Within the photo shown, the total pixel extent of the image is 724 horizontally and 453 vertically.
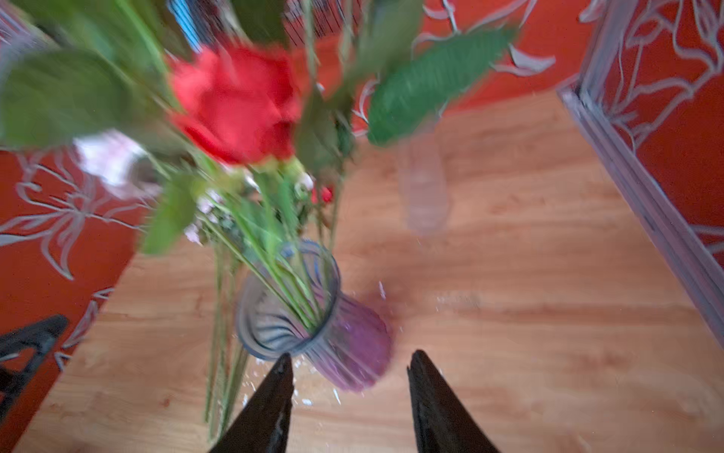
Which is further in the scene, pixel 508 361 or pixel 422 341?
pixel 422 341

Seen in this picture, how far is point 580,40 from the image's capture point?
0.499 m

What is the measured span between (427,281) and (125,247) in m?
0.865

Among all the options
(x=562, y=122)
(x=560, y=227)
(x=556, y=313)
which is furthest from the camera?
(x=562, y=122)

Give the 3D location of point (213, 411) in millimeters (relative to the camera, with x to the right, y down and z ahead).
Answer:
(-223, 288, 404)

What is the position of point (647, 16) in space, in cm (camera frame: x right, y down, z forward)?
(48.0, -30.8, 41.3)

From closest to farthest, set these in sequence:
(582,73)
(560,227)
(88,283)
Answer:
(560,227) < (582,73) < (88,283)

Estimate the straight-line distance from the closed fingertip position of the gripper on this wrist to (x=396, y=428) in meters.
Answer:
0.303

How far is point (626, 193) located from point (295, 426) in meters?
0.583

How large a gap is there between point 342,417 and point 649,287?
1.375ft

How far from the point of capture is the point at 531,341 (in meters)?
0.322

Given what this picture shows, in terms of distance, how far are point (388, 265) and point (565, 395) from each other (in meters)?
0.263

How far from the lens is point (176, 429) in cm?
40.8

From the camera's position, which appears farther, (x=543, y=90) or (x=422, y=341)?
(x=543, y=90)

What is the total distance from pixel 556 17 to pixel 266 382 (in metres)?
0.700

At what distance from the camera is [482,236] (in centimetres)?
41.8

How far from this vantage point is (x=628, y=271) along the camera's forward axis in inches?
12.92

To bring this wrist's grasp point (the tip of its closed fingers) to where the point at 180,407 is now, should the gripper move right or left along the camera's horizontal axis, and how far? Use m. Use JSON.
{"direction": "left", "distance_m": 0.289}

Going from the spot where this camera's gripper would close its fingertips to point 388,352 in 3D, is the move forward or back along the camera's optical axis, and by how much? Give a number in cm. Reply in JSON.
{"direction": "forward", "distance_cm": 26.9}

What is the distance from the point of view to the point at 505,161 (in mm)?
483

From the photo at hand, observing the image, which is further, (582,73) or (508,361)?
(582,73)

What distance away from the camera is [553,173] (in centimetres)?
43.8

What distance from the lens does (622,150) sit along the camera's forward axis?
1.541 feet

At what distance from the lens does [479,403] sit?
306mm

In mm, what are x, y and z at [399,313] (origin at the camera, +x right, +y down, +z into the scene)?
(72, 137, 394)

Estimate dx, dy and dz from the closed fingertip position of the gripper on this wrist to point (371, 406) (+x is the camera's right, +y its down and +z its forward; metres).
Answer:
(0.026, 0.185, 0.245)

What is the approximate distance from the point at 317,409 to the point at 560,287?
37.1 cm
